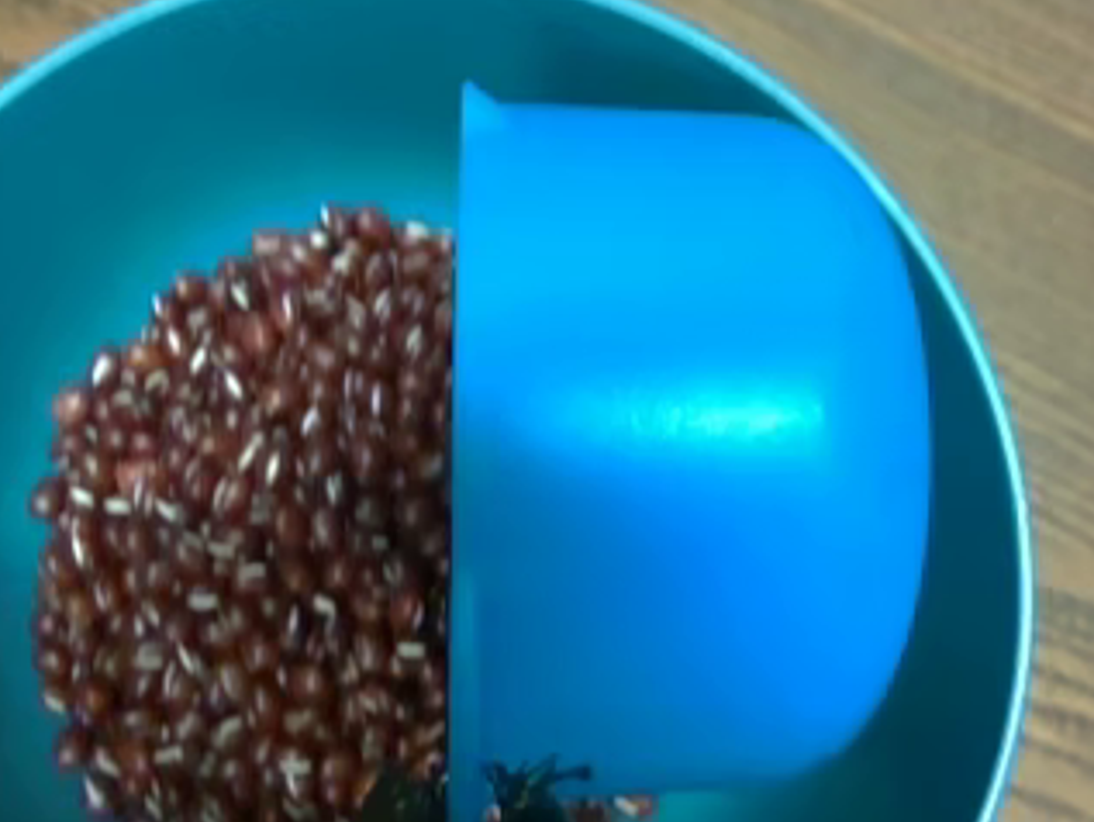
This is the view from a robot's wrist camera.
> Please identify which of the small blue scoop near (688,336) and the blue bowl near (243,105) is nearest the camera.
The small blue scoop, I think.
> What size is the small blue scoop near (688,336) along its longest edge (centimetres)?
I'd put the small blue scoop near (688,336) at 6.8 cm.
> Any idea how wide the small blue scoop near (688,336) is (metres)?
0.044 m or so.
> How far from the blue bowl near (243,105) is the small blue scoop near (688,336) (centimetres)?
10.0 cm
